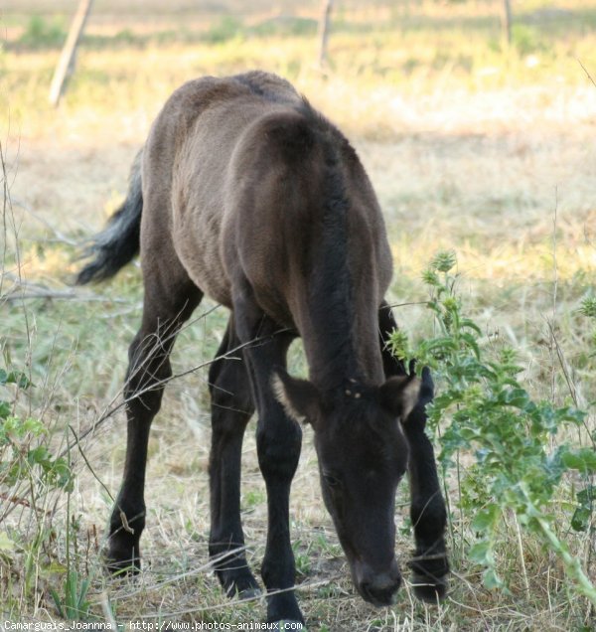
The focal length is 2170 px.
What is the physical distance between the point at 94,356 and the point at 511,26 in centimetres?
2604

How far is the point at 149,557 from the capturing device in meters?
9.55

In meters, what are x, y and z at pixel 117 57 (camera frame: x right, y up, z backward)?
(-3.45, 4.95, -41.44)

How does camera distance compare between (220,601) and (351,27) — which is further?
(351,27)

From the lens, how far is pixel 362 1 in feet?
205

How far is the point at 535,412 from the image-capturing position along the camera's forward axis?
6.23 meters

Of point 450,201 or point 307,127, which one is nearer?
point 307,127

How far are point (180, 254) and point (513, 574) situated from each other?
9.27ft

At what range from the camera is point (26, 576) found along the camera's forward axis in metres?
7.07

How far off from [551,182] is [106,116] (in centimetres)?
1043

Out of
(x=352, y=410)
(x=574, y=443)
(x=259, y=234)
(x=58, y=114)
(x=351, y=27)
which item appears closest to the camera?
(x=352, y=410)

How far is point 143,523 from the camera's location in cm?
980

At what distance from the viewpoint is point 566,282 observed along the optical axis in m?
14.1

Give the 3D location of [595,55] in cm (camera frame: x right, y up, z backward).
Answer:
(375, 329, -2733)

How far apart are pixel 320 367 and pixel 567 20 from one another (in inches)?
1581

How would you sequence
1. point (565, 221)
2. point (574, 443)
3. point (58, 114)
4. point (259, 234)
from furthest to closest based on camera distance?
point (58, 114) → point (565, 221) → point (574, 443) → point (259, 234)

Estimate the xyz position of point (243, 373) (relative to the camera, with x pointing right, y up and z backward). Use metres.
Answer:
(-0.25, -0.27, -10.09)

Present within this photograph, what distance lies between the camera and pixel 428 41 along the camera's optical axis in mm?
40344

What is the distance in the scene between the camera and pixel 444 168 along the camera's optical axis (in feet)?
69.8

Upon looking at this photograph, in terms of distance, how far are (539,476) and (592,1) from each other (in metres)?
45.3

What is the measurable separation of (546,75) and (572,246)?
12048mm

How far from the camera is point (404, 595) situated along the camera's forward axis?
26.3 ft

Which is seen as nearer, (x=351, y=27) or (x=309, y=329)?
(x=309, y=329)
